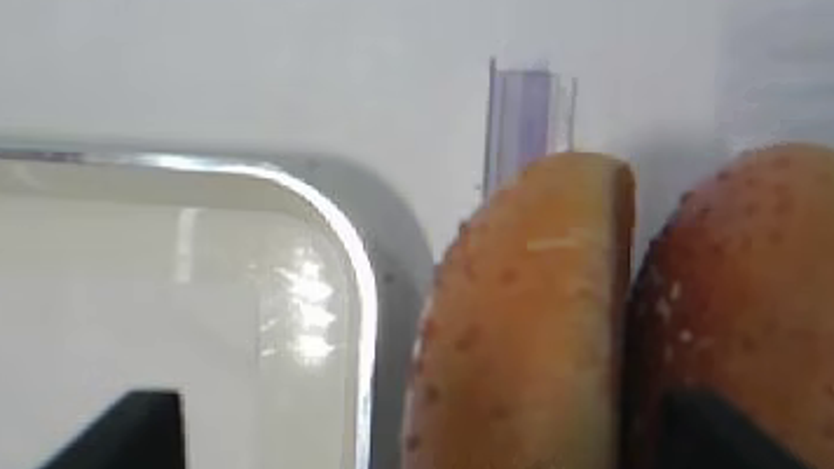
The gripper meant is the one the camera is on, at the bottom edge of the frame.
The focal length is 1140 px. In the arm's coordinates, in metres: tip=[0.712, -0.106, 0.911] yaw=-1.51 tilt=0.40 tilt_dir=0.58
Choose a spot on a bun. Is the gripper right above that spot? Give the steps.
Bun: pixel (511, 406)
Spot straight below the gripper: (444, 431)
Error right in the image ≈ 0.008 m
Error up in the image ≈ 0.004 m
Image right, in the arm's axes = (cos(yaw), sin(yaw)) = (cos(-1.51), sin(-1.51)) = (0.061, -0.998)
Image up, in the arm's axes = (-sin(yaw), cos(yaw)) = (0.998, 0.061)
Move = error right × image right + error up × image up = 0.008 × (0.061, -0.998) + 0.004 × (0.998, 0.061) = (0.004, -0.008) m
New position = tip + move = (0.712, -0.106) + (0.004, -0.008) = (0.716, -0.114) m
Distance to move = √(0.004² + (-0.008)²) = 0.009 m
Lined up (within 0.02 m)? 0.009 < 0.02, so yes
